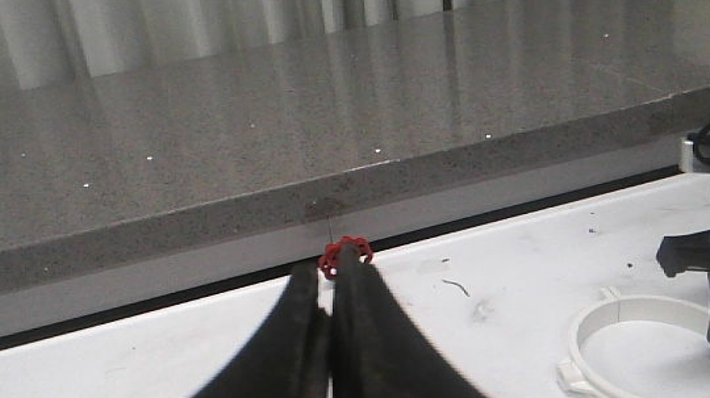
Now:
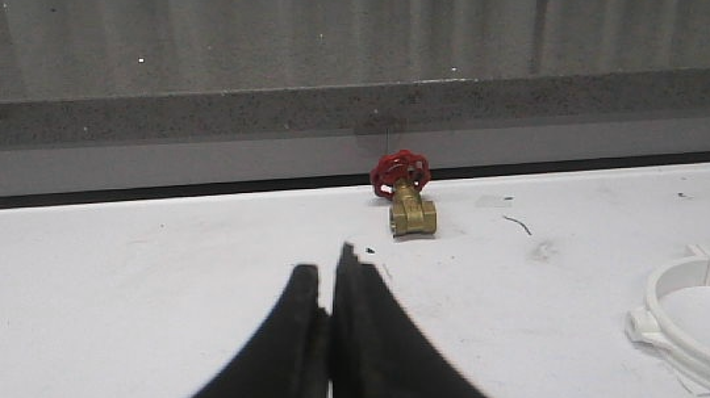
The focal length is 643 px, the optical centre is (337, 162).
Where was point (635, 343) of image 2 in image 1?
[567, 392]
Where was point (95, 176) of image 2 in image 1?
[61, 309]
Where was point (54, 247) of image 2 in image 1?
[35, 391]
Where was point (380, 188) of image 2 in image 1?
[329, 272]
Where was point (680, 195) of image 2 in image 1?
[590, 231]
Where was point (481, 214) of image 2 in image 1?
[424, 282]
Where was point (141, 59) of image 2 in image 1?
[86, 184]
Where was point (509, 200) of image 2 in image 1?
[446, 262]
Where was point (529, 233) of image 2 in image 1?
[467, 294]
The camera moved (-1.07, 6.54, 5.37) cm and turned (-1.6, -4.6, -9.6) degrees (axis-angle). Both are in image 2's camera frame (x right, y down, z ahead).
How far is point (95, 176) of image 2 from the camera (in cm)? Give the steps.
Match in image 1: (61, 309)
Lens distortion: small
Corrected for the turn = (61, 309) rotated by (1.6, 4.6, 9.6) degrees = (103, 244)
Disparity in y = 244 − 176 = 68 px
Pixels from centre = 244 − 162 = 82 px
Depth = (focal length × move down − pixels from centre × move ahead) / disparity = (643 × 6.54 − 82 × 5.37) / 68 = (4205.22 − 440.34) / 68 = 3764.88 / 68 = 55.4 cm
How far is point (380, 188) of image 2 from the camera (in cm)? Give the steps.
Match in image 1: (329, 272)
Lens distortion: small
Corrected for the turn = (329, 272) rotated by (1.6, 4.6, 9.6) degrees = (364, 255)
Disparity in y = 255 − 188 = 67 px
Pixels from centre = 255 − 162 = 93 px
Depth = (focal length × move down − pixels from centre × move ahead) / disparity = (643 × 6.54 − 93 × 5.37) / 67 = (4205.22 − 499.41) / 67 = 3705.81 / 67 = 55.3 cm
